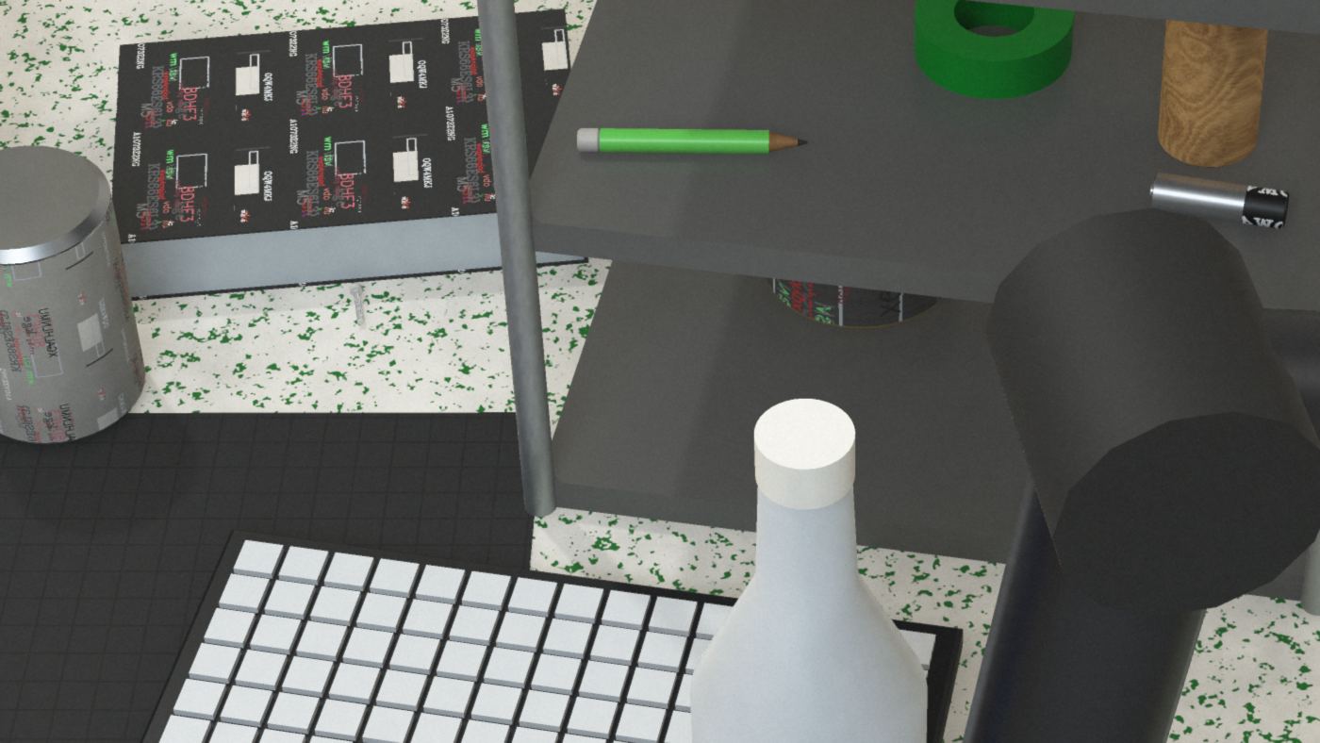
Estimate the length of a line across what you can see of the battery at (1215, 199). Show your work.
Actual size ≈ 5.1 cm
Edges: (1150, 190), (1286, 210)
Apparent size = √((1286 − 1150)² + (210 − 190)²) = 137 px
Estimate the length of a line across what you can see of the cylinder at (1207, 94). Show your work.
Actual size ≈ 3.8 cm
Edges: (1161, 90), (1260, 100)
Apparent size = √((1260 − 1161)² + (100 − 90)²) = 100 px
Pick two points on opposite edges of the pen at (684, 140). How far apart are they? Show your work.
Actual size ≈ 8.9 cm
Edges: (577, 140), (806, 142)
Apparent size = √((806 − 577)² + (142 − 140)²) = 229 px
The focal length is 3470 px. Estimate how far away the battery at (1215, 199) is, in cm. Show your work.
Distance = focal length × actual size ÷ apparent size = 3470 × 5.1 ÷ 137 = 129.2 cm
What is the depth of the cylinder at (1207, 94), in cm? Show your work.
Distance = focal length × actual size ÷ apparent size = 3470 × 3.8 ÷ 100 = 131.9 cm
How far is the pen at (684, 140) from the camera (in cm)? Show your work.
Distance = focal length × actual size ÷ apparent size = 3470 × 8.9 ÷ 229 = 134.9 cm
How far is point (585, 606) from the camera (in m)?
1.369
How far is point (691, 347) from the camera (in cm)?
147.9
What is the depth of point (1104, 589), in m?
0.833
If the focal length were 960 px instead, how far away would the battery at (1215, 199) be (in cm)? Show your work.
Distance = focal length × actual size ÷ apparent size = 960 × 5.1 ÷ 137 = 35.7 cm
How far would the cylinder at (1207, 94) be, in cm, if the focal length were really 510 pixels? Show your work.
Distance = focal length × actual size ÷ apparent size = 510 × 3.8 ÷ 100 = 19.4 cm
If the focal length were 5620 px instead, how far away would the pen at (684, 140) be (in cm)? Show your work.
Distance = focal length × actual size ÷ apparent size = 5620 × 8.9 ÷ 229 = 218.4 cm
